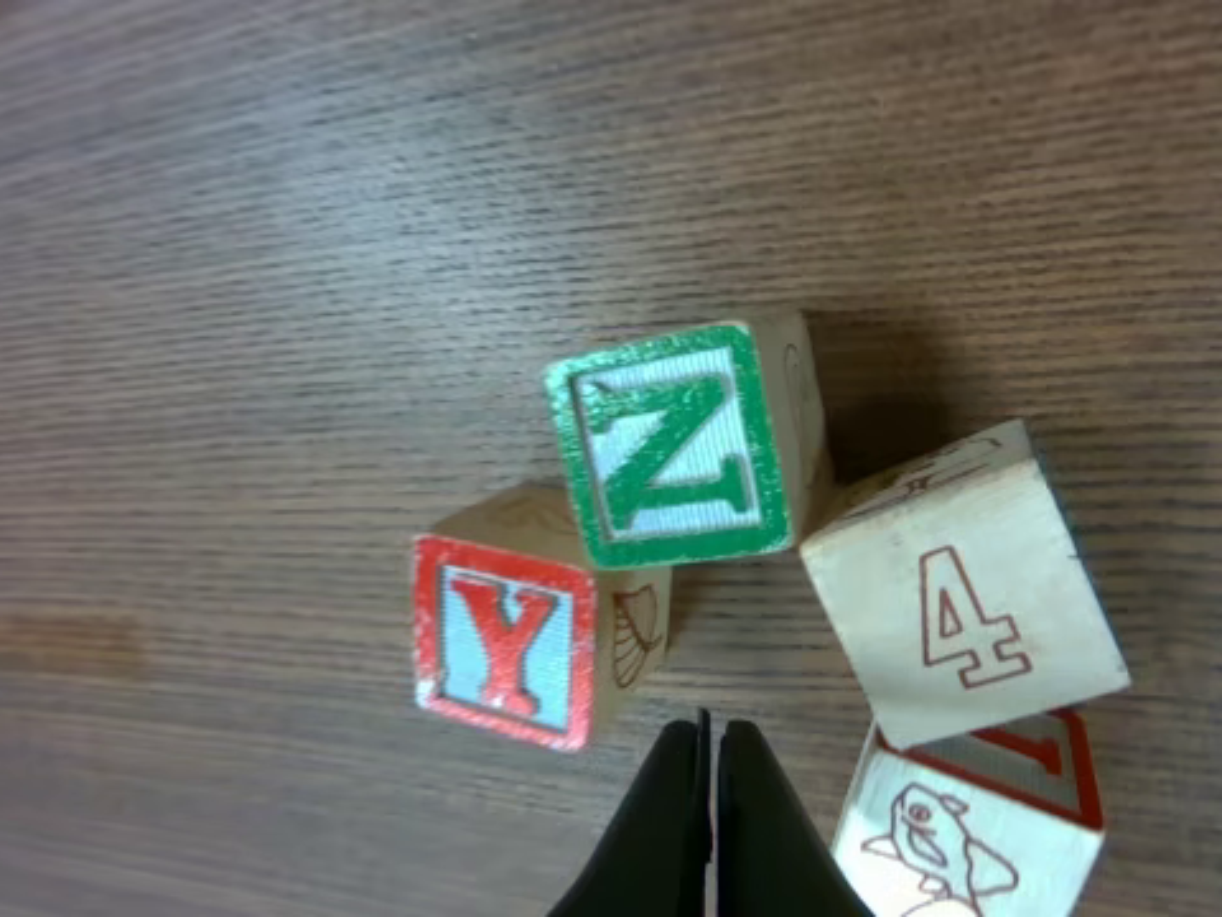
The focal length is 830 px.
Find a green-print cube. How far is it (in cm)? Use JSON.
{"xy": [688, 406], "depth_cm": 10.4}
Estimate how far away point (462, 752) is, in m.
0.168
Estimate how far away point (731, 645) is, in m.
0.143
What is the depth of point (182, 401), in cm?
17.1
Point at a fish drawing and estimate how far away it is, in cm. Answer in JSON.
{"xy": [966, 874], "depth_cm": 10.6}
